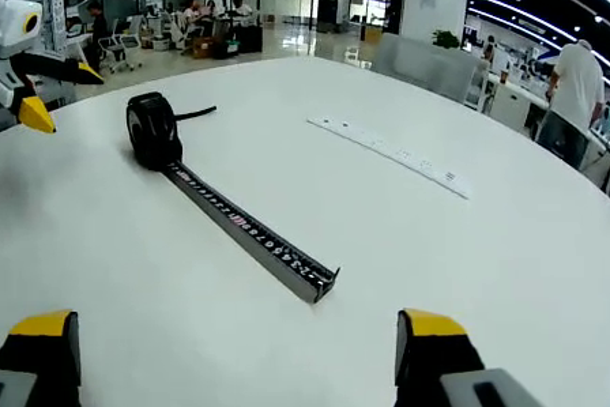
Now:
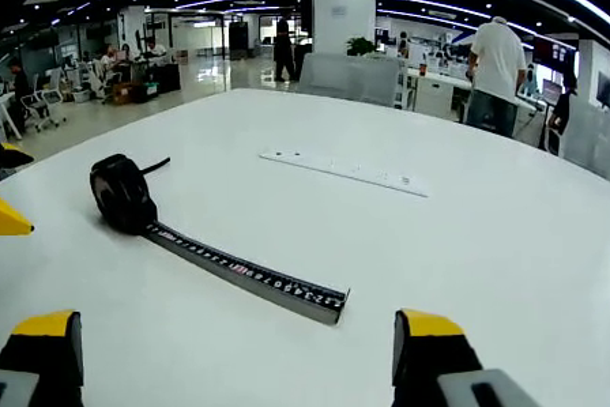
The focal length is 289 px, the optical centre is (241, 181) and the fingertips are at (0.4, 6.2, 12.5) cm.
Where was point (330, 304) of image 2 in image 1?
[313, 279]
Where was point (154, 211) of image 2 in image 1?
[179, 151]
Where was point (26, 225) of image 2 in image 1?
[50, 127]
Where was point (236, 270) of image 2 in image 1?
[234, 220]
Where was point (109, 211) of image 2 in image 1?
[138, 145]
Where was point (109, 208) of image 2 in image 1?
[138, 143]
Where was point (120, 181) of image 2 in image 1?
[148, 116]
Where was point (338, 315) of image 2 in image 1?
[319, 293]
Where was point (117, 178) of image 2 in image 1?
[146, 113]
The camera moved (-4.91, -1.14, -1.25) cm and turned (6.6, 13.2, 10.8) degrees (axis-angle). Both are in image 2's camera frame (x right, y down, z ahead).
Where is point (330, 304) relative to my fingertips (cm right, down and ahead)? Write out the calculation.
Match in image 1: (313, 279)
Lens distortion: large, but it has little effect on this depth
Corrected for the turn = (313, 279) rotated by (-6.6, -13.2, -10.8) degrees = (267, 304)
Disparity in x = 267 - 330 = -63 px
Pixels from centre = 267 - 241 = 26 px
Depth = (focal length * move right - pixels from centre * move ahead) / disparity = (289 * (-4.91) - 26 * (-1.25)) / (-63) = (-1418.99 - (-32.5)) / (-63) = -1386.49 / (-63) = 22.0 cm
Right of the camera ~ 7.5 cm
Down from the camera ~ 10.4 cm
Offset = (right, down, depth) - fingertips = (7.5, 10.4, 22.0) - (0.4, 6.2, 12.5) = (7.1, 4.2, 9.5) cm
Would closing now pinch that exact spot? no
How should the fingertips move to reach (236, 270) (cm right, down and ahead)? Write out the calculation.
Match in image 1: (234, 220)
Lens distortion: small
Corrected for the turn = (234, 220) rotated by (-6.6, -13.2, -10.8) degrees = (176, 263)
Disparity in x = 176 - 236 = -60 px
Pixels from centre = 176 - 241 = -65 px
Depth = (focal length * move right - pixels from centre * move ahead) / disparity = (289 * (-4.91) - (-65) * (-1.25)) / (-60) = (-1418.99 - 81.25) / (-60) = -1500.24 / (-60) = 25.0 cm
Right of the camera ~ -0.4 cm
Down from the camera ~ 8.0 cm
Offset = (right, down, depth) - fingertips = (-0.4, 8.0, 25.0) - (0.4, 6.2, 12.5) = (-0.8, 1.8, 12.5) cm
Would closing now pinch that exact spot? no
